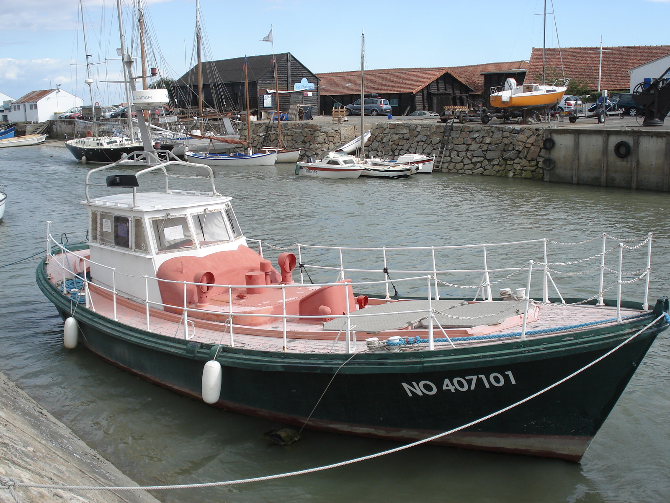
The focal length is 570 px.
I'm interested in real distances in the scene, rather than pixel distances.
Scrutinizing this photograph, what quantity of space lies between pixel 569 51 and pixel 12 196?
47.5 meters

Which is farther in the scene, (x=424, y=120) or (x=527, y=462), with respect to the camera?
(x=424, y=120)

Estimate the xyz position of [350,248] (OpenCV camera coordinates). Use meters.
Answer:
(0.23, -0.04, 8.51)

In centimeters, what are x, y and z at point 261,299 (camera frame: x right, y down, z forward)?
(-108, 71, 838)

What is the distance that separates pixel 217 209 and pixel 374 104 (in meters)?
45.6

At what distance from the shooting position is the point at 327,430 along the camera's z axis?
714 cm

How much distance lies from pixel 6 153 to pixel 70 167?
2034 centimetres

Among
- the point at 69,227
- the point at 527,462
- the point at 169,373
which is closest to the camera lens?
the point at 527,462

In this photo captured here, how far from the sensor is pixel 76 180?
1385 inches

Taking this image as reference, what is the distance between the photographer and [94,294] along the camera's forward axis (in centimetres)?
988

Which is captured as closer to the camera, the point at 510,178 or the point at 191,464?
the point at 191,464

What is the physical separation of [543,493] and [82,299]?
766 centimetres

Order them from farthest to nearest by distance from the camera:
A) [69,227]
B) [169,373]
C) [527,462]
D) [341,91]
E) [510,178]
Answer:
[341,91]
[510,178]
[69,227]
[169,373]
[527,462]

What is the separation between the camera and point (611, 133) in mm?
26641

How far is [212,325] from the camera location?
798cm

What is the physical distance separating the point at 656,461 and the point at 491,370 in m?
2.56

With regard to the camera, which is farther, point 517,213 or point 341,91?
point 341,91

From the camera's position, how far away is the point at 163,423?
773 cm

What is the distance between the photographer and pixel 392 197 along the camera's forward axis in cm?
2686

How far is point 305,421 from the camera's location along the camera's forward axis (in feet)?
23.4

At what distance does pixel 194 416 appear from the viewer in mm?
7836

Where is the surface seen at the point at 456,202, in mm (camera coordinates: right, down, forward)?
(5238, -2108, 24594)

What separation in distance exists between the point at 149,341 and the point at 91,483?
2406mm
